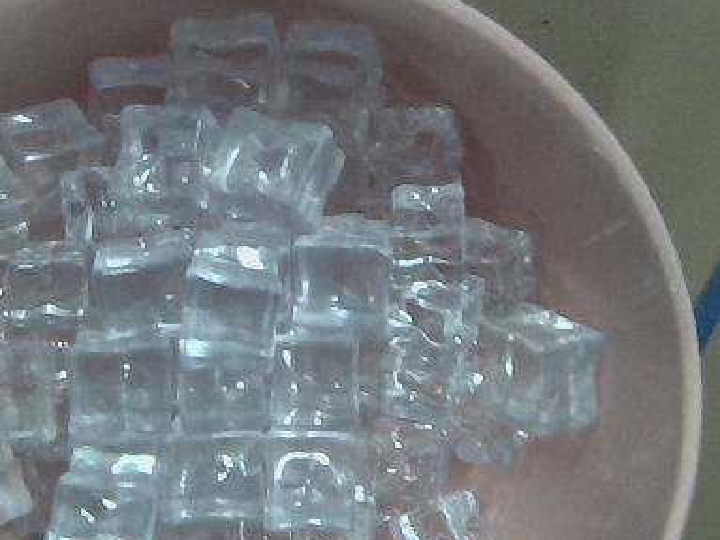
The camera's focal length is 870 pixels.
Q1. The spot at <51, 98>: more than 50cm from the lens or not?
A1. No

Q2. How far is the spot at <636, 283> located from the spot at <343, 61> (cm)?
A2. 8.2cm

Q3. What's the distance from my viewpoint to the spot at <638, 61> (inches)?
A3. 10.8in

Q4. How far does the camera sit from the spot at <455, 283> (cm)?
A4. 22.5cm

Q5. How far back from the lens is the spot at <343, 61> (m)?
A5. 0.202m

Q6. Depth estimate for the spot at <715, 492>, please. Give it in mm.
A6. 310mm

